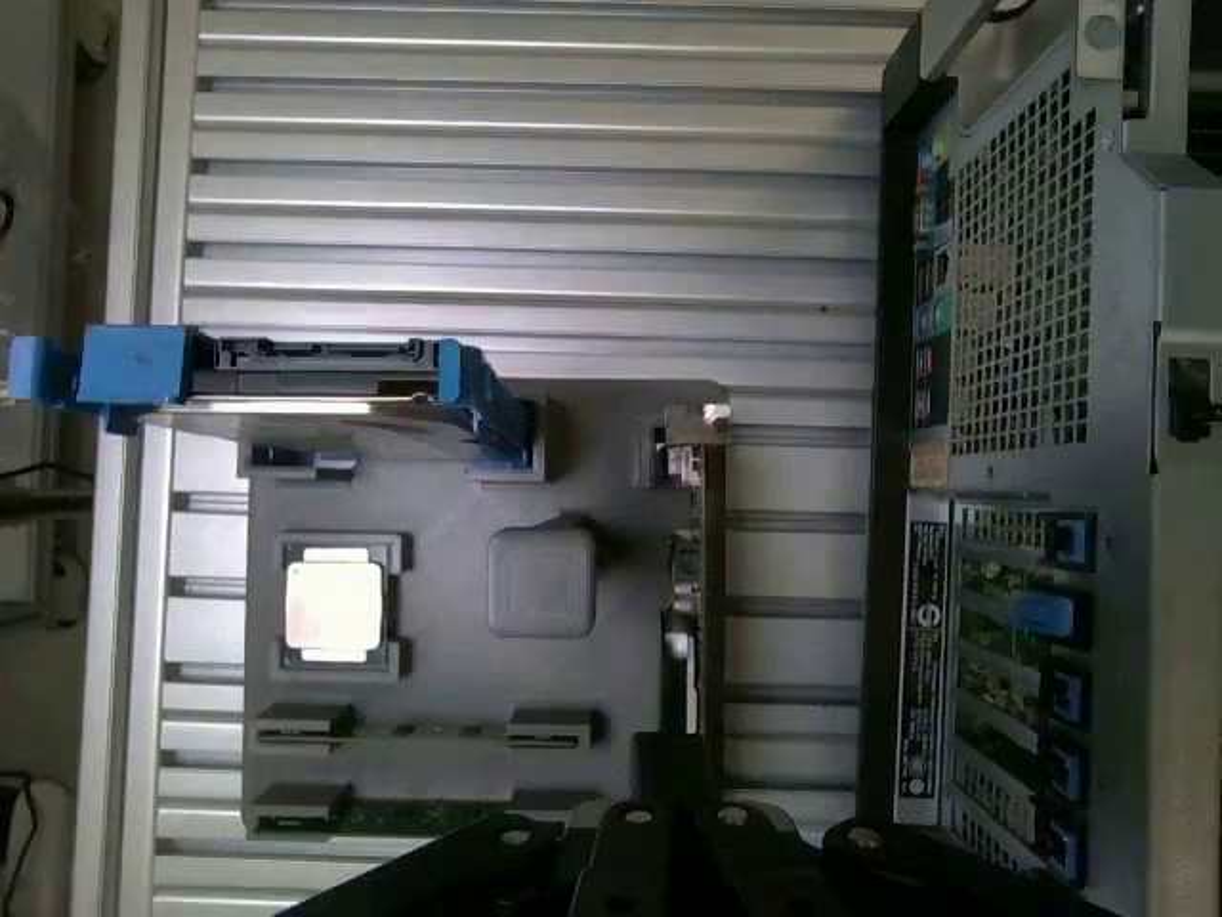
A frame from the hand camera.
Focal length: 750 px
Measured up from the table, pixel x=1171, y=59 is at 0.155 metres.
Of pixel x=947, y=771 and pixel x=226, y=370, pixel x=226, y=370 is higher.
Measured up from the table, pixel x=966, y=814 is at 0.038 metres.
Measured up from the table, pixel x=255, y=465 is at 0.046 metres.
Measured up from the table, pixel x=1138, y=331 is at 0.164 metres.
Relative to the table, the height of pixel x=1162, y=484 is 0.170 metres.
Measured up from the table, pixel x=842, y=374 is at 0.000 metres.
